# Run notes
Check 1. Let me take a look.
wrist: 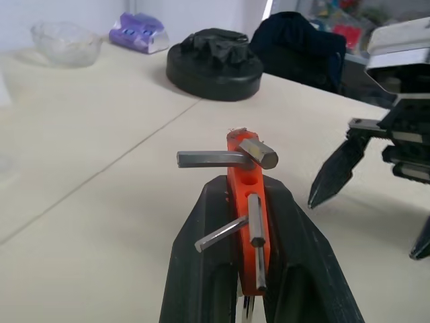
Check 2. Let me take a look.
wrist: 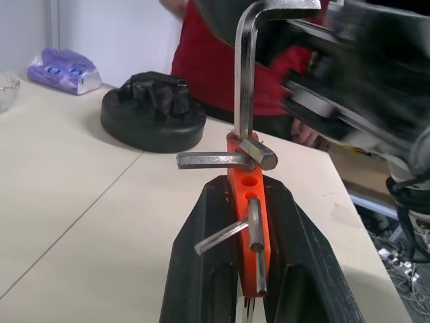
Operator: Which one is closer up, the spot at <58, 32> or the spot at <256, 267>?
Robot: The spot at <256, 267>
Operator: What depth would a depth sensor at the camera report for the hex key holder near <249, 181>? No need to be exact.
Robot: Roughly 8 cm
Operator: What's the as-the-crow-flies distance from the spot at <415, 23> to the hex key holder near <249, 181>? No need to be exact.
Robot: Roughly 10 cm
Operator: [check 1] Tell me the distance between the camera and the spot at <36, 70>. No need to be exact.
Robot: Roughly 43 cm
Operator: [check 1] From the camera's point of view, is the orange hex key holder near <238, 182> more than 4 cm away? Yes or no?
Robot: Yes
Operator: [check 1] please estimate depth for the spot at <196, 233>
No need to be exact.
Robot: Roughly 6 cm
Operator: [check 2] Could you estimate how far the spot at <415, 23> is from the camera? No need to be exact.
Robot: Roughly 10 cm
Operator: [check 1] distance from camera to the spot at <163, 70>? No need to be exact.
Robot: Roughly 53 cm
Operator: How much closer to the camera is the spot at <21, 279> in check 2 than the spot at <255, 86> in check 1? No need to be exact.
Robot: 28 cm
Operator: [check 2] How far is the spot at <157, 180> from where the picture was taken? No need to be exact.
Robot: Roughly 38 cm
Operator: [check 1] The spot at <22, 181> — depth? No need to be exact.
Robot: Roughly 24 cm
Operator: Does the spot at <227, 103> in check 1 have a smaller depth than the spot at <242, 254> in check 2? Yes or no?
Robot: No
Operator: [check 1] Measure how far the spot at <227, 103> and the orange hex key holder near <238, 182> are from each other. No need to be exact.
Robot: Roughly 41 cm
